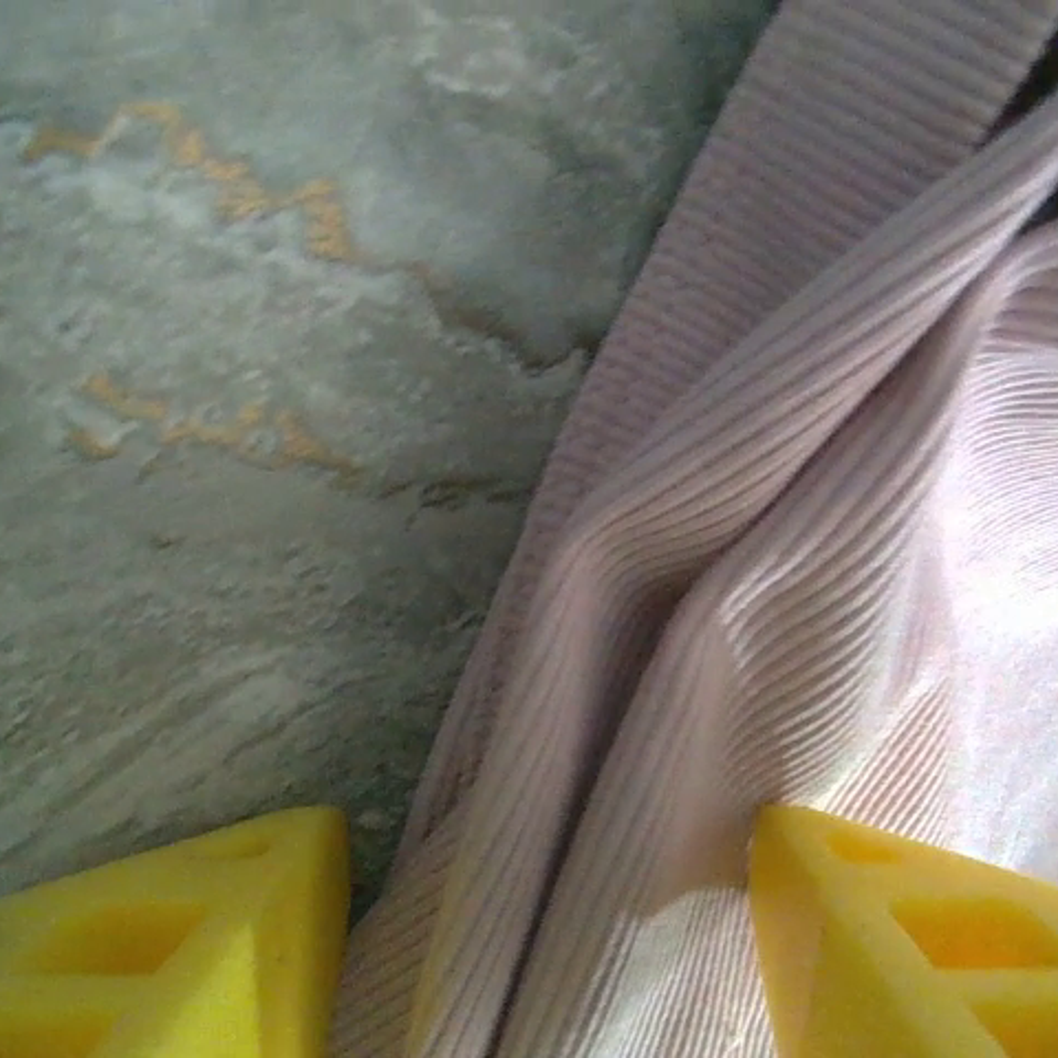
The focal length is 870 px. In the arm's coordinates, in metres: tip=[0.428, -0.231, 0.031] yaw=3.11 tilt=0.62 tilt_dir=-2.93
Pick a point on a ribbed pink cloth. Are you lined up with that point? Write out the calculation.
Ribbed pink cloth: at (876, 549)
Going straight down, the gripper lands at: (549, 855)
Error right in the picture ≈ 0.024 m
Error up in the picture ≈ 0.036 m
Picture right, in the arm's axes = (cos(yaw), sin(yaw)) = (cos(3.11), sin(3.11)) = (-1.000, 0.032)
Picture up, in the arm's axes = (-sin(yaw), cos(yaw)) = (-0.032, -1.000)
Move = error right × picture right + error up × picture up = 0.024 × (-1.000, 0.032) + 0.036 × (-0.032, -1.000) = (-0.025, -0.035) m
Target = tip + move = (0.428, -0.231) + (-0.025, -0.035) = (0.403, -0.266) m
Distance to move = √((-0.025)² + (-0.035)²) = 0.043 m
Lined up (within 0.02 m)? 0.043 ≥ 0.02, so no
